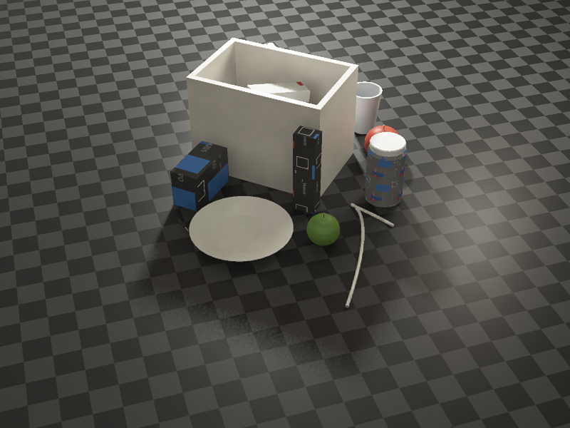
Please work out how wide the box located at x=199, y=175 is. Give it in m.
0.10

Give me the range from the camera to the plate located at x=241, y=228. Give it in m.
1.69

how big is the box located at x=199, y=175 lengthwise
Give it in m.
0.16

What is the direct line distance between the cup located at x=367, y=106 and the box located at x=199, y=175, in m?
0.45

What distance is the cup from the camera at, in m?
1.92

